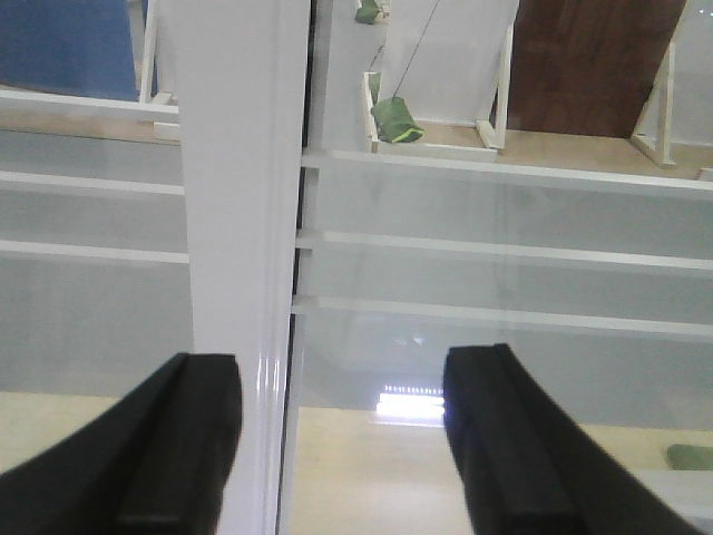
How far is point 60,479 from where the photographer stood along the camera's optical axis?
70mm

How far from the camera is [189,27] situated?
322mm

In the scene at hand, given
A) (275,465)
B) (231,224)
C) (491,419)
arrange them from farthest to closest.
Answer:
(275,465)
(231,224)
(491,419)

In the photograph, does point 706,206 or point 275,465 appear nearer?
point 706,206

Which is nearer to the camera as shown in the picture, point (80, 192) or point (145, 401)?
point (145, 401)

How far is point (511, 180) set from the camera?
0.391 meters

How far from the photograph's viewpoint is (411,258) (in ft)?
1.431

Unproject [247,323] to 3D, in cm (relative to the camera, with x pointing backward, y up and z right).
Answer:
(-43.4, -6.4, -7.6)

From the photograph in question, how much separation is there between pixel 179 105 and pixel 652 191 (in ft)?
1.079

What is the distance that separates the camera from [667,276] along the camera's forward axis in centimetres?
43.5

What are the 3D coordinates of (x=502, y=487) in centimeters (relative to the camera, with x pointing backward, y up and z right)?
(-7.5, -3.3, 2.1)

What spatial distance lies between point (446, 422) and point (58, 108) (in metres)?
0.372

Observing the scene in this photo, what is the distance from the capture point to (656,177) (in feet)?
1.277

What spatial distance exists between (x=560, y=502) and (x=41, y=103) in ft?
1.337

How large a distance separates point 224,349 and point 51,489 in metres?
0.388

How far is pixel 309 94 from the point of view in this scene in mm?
366

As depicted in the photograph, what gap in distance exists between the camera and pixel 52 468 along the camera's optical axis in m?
0.073

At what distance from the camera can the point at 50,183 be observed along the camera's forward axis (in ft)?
1.350

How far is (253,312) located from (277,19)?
0.217m

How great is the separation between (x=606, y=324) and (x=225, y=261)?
1.033ft

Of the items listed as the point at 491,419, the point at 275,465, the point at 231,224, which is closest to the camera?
the point at 491,419

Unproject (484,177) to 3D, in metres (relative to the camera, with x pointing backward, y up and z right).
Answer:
(-0.393, 0.047, 0.100)

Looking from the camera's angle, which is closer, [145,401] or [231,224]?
[145,401]
